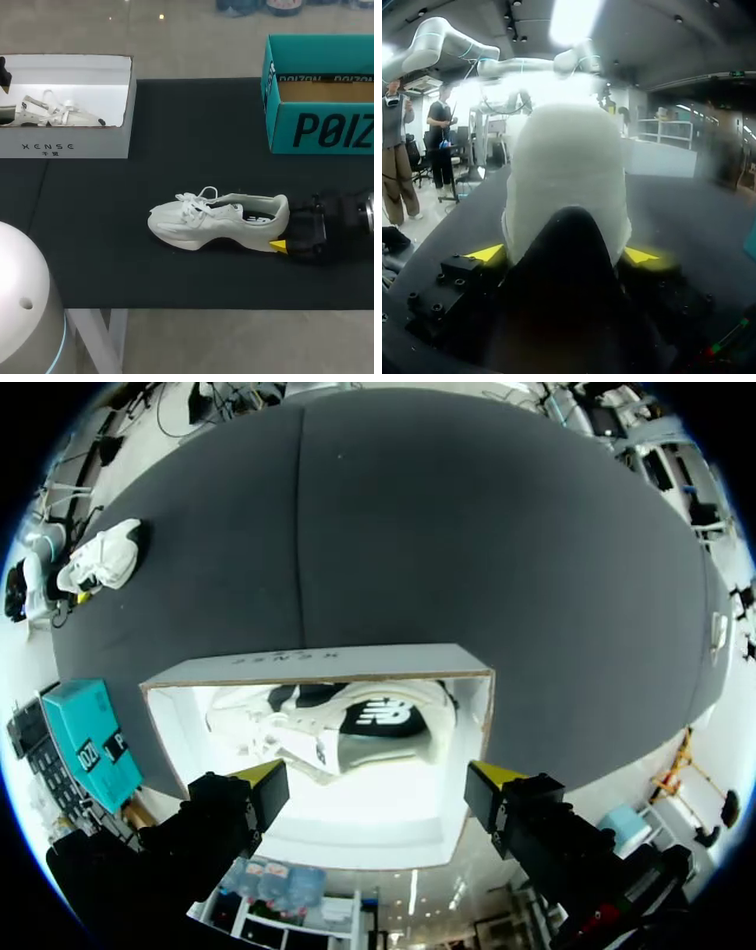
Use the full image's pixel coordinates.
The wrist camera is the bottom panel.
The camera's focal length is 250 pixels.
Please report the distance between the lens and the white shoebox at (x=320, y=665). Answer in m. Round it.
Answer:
0.21 m
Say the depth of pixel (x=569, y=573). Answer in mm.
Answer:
243 mm
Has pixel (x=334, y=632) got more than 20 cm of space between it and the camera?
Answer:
yes
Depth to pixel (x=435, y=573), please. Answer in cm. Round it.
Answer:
25 cm
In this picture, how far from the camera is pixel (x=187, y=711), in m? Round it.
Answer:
0.28 m
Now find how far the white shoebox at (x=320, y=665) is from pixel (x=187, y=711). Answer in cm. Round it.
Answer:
24 cm
